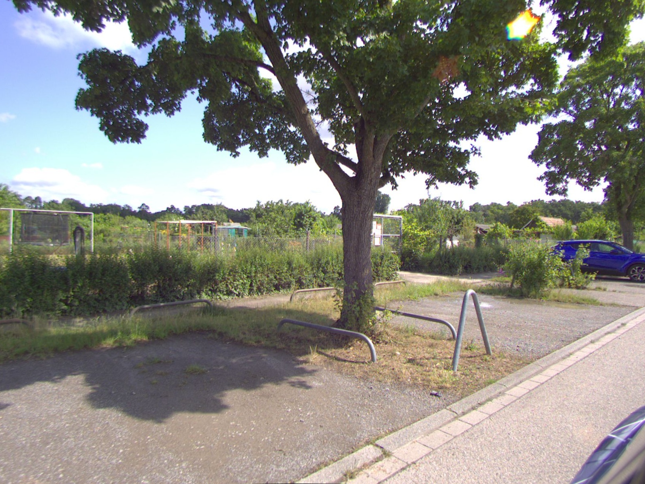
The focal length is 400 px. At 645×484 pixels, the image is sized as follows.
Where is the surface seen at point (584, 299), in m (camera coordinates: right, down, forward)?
(6.46, 1.37, 10.30)

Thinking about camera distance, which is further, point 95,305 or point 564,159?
point 564,159

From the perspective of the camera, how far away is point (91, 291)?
7755 millimetres

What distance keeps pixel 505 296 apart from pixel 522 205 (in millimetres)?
33934

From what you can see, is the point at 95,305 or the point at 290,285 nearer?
the point at 95,305

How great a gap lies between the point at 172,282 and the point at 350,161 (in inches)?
193

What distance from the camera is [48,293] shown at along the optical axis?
707 cm

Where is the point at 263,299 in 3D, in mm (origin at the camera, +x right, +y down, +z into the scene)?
(-1469, 1358, 9874)

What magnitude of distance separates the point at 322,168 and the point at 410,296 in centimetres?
586

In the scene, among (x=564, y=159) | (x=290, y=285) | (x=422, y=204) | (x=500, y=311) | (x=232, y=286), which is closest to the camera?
(x=500, y=311)

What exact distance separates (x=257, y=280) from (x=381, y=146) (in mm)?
5734

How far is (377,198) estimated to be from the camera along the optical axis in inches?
228

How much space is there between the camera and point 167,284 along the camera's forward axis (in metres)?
8.58

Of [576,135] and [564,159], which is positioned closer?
[576,135]

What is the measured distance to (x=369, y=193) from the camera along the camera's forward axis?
568 centimetres

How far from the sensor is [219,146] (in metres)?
8.44

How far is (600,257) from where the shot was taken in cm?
1653

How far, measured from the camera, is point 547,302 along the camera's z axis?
10.7m

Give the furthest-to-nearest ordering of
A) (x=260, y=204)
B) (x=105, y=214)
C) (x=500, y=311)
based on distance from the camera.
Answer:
(x=105, y=214) > (x=260, y=204) > (x=500, y=311)

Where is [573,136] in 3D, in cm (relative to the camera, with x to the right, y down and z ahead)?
(1084, -442, 1798)

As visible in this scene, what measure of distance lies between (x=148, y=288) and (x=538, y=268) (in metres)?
10.1

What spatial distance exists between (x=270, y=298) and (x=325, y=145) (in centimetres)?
515

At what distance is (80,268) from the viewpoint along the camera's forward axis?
7.54 m
